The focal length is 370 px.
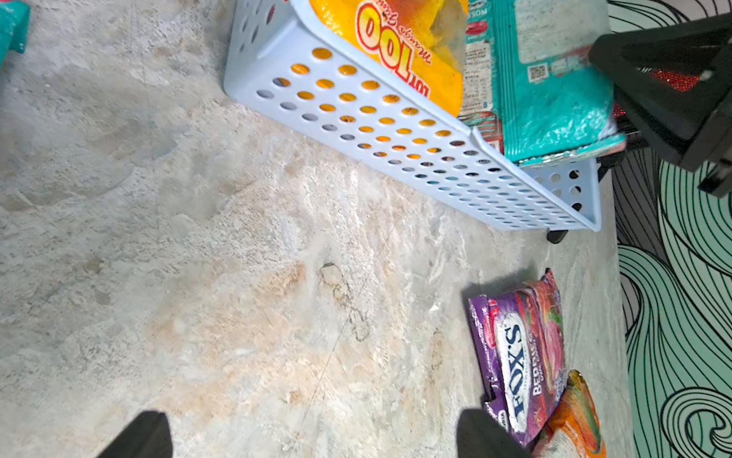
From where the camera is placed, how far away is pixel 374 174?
275 millimetres

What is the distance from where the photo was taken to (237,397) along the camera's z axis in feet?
0.59

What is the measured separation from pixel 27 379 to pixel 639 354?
2.861 ft

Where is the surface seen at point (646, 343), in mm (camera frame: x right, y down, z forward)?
(483, 186, 739)

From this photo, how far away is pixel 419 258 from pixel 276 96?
16.9 cm

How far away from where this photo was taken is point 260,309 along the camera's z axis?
0.20 meters

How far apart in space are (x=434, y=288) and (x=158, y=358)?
0.705 feet

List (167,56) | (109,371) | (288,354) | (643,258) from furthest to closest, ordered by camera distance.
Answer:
(643,258) > (288,354) > (167,56) > (109,371)

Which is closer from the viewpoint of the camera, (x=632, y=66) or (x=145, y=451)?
(x=145, y=451)

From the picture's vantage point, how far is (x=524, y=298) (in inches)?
14.75

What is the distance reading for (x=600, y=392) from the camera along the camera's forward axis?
1.889 feet

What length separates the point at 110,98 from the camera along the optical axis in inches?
5.91

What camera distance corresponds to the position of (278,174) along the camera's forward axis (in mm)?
213

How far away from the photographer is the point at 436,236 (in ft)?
1.06

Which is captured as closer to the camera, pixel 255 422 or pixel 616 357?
pixel 255 422

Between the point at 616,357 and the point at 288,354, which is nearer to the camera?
the point at 288,354

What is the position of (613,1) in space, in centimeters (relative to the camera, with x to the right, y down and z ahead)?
(35.4, -31.0, 59.1)

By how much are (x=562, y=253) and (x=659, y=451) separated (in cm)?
41.3

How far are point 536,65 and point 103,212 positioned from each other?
0.944 ft

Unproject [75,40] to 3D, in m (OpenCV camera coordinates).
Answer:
(-0.125, -0.076, 0.142)

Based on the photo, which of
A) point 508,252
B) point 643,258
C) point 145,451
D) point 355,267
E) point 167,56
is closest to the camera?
point 145,451

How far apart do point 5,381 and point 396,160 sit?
22.0 cm

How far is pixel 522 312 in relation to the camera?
1.197 ft
